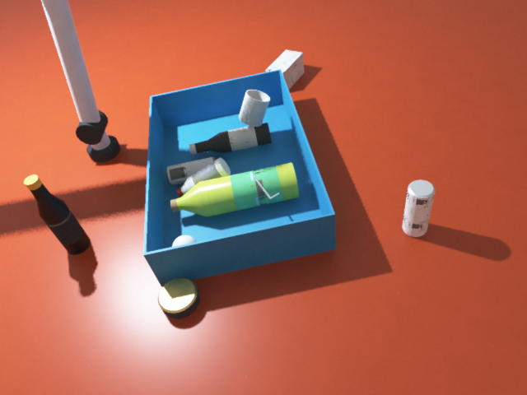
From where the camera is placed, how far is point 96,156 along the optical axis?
1288 mm

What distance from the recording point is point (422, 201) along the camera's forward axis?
87.9 centimetres

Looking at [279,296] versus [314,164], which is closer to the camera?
[279,296]

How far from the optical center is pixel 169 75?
1614mm

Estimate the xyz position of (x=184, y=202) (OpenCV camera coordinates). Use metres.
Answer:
(-0.193, 0.011, 1.054)

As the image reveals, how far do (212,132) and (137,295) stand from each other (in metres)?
0.572

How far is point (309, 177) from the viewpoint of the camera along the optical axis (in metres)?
1.135

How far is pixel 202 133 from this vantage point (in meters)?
1.334

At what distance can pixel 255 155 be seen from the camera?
1.229 m

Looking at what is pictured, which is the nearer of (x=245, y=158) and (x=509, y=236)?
(x=509, y=236)

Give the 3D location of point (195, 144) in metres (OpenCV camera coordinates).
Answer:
(-0.192, -0.150, 1.230)

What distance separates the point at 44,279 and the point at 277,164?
64.6 cm

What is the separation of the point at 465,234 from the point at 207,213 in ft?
1.935

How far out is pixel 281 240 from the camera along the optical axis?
92.3 cm

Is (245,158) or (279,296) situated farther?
(245,158)

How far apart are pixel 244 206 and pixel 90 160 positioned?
56.4 cm

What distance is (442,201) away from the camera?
1.029 m
